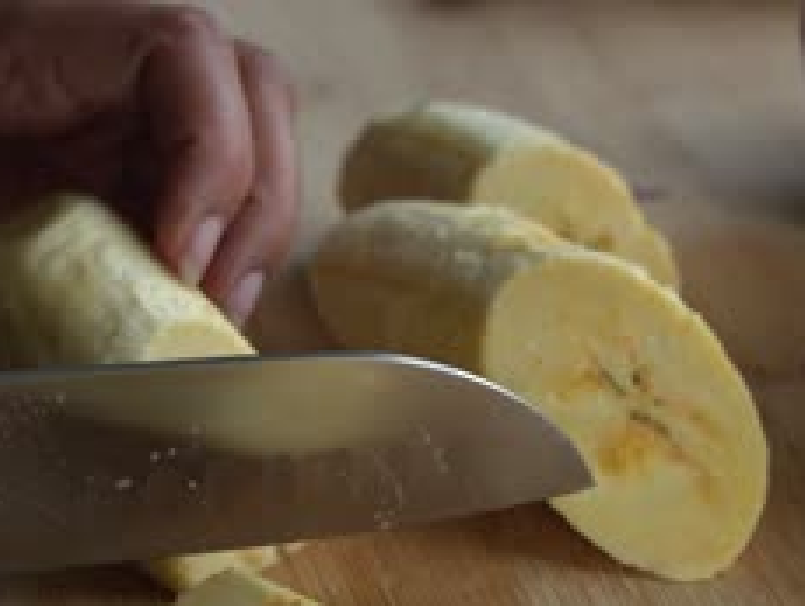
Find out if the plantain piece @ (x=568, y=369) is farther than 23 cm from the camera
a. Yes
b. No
a.
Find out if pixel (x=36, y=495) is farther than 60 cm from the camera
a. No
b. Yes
a.
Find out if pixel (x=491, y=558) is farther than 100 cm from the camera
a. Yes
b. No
b.
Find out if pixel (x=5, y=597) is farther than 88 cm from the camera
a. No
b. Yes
a.
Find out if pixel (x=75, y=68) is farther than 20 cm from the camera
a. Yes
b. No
a.
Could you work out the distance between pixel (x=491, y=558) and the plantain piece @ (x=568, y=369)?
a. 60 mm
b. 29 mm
b.
